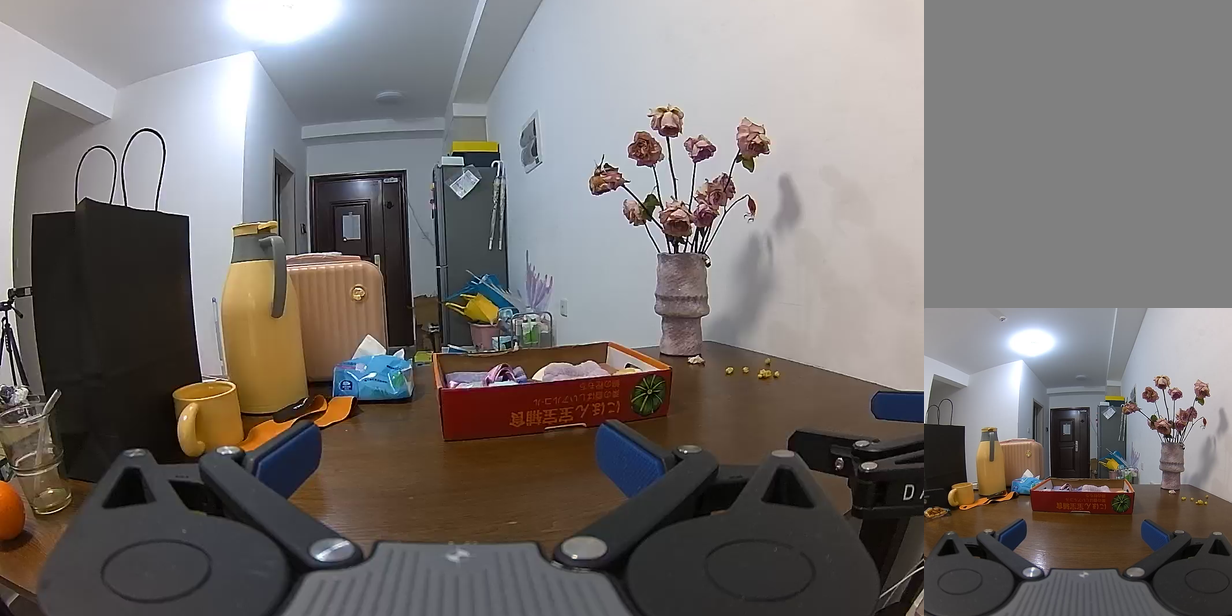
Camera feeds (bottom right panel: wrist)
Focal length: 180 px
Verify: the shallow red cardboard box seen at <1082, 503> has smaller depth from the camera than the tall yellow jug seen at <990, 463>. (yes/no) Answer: Yes.
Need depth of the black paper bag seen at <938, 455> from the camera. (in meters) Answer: 0.523 metres.
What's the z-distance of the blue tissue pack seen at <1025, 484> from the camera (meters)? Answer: 0.747 metres.
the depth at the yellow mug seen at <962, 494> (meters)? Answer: 0.567 metres.
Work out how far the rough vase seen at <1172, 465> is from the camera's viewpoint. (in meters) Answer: 0.779 metres.
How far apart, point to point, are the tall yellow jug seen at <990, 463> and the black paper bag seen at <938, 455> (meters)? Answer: 0.248 metres.
